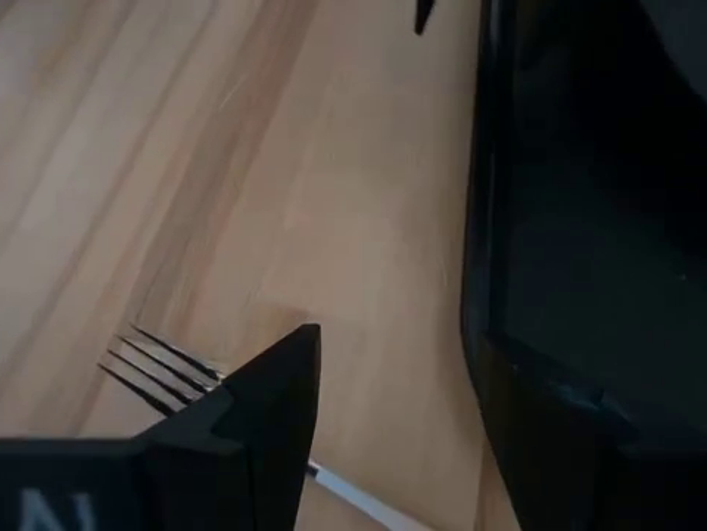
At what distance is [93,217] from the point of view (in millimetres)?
195

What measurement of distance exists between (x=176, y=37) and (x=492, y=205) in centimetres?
17.4

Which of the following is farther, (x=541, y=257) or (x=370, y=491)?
(x=541, y=257)

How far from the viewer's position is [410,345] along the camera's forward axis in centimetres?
18.1

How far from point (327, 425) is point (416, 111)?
0.481 ft

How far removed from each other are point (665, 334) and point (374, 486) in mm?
130

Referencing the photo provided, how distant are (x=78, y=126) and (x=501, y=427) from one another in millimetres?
214

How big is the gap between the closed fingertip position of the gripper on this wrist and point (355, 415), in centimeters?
7.0

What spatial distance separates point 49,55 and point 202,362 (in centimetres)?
17.0

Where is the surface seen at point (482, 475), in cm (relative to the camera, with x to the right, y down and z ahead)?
(4.5, 7.3, 16.4)

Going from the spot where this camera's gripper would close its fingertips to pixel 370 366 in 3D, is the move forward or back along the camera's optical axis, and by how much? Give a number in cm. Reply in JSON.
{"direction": "forward", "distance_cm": 6.8}

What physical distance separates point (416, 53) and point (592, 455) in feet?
0.725

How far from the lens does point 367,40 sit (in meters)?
0.242

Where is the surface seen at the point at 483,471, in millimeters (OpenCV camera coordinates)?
(46, 72, 164)

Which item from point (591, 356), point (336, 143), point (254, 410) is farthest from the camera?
point (336, 143)

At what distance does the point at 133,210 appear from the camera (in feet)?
0.648

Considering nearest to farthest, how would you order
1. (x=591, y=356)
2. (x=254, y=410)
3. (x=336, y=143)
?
(x=254, y=410) < (x=591, y=356) < (x=336, y=143)

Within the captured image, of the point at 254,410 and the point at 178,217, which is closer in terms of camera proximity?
the point at 254,410

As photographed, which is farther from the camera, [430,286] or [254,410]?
[430,286]

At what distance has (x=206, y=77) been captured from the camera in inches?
8.93

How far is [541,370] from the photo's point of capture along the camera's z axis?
81 mm

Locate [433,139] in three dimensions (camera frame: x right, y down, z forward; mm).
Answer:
(37, -58, 219)

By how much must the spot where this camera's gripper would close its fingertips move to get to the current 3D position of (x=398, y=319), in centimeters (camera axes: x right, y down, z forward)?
(0.6, 0.1, 7.5)

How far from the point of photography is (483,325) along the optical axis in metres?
0.184

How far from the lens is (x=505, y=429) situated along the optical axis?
0.090 meters

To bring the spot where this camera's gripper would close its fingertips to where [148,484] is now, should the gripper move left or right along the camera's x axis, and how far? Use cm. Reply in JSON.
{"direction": "left", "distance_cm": 2.7}

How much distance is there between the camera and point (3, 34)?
23.1 centimetres
